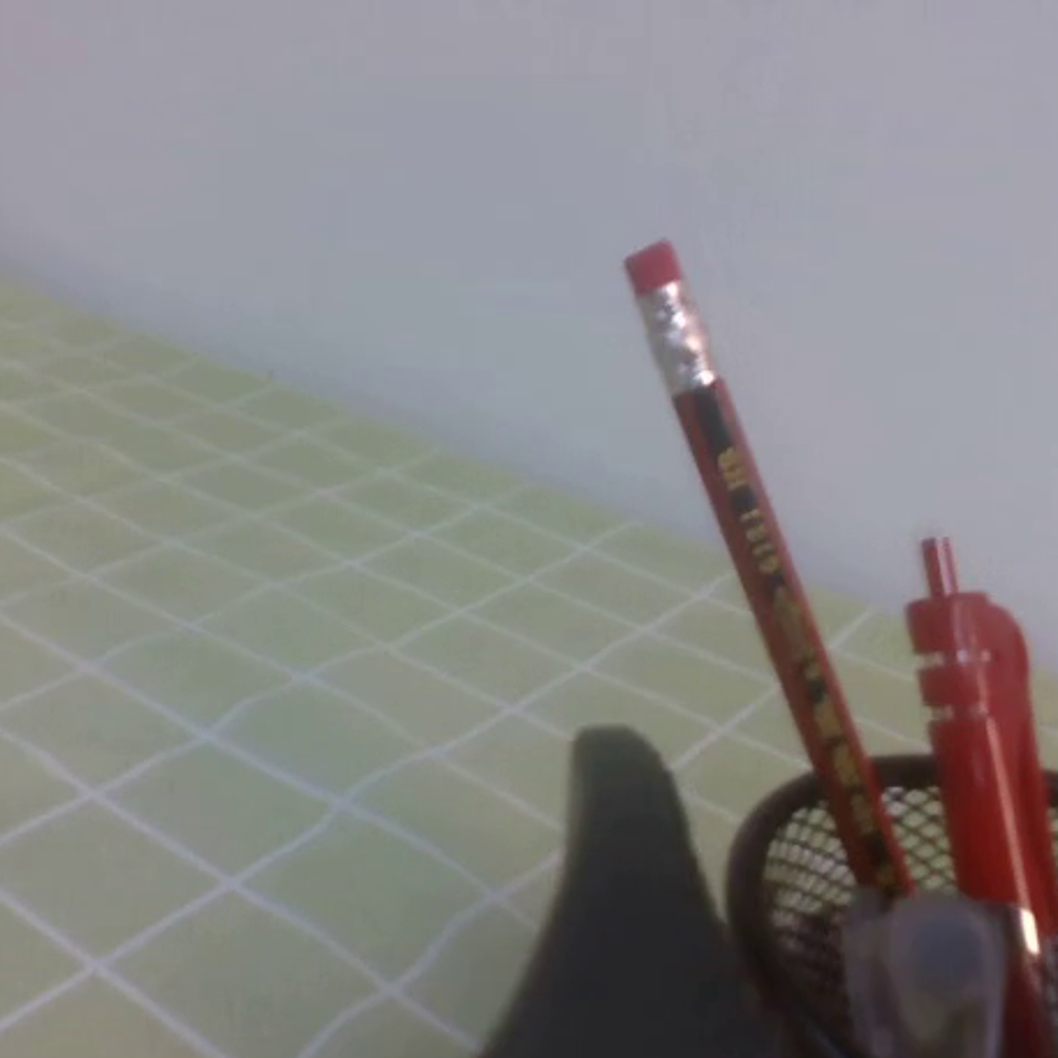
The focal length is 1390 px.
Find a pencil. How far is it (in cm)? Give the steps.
Position in the image: (755, 556)
Endpoints: (643, 248), (889, 895)
Size in pixels = √((889 - 643)² + (895 - 248)²) = 692 px
True size ≈ 9.9 cm
Depth = focal length × true size / size in pixels = 1390 × 9.9 / 692 = 19.9 cm
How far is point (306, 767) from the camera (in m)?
0.378
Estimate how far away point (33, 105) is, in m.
0.729
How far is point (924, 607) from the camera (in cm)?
21.4
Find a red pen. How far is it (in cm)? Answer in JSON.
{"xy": [975, 693], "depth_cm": 20.8}
